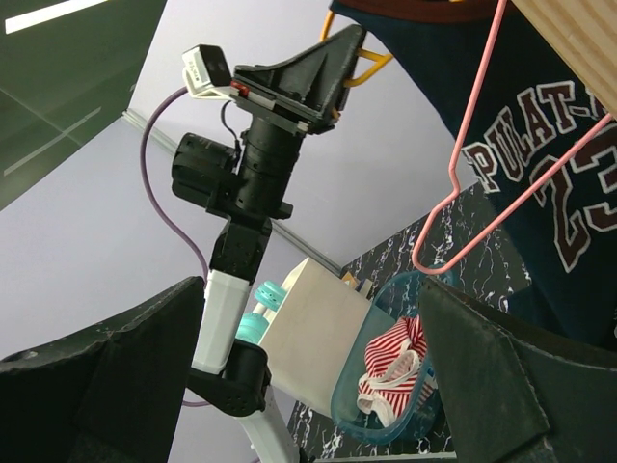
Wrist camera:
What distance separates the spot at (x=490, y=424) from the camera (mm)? Around 90 millimetres
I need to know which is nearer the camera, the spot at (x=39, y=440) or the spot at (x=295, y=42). The spot at (x=39, y=440)
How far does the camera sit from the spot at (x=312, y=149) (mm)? Around 1126 millimetres
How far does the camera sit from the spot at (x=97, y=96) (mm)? Around 2884 millimetres
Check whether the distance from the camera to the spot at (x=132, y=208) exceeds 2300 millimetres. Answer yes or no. No
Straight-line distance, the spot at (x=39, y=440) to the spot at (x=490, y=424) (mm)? Around 93 millimetres
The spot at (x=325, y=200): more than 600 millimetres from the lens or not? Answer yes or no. Yes
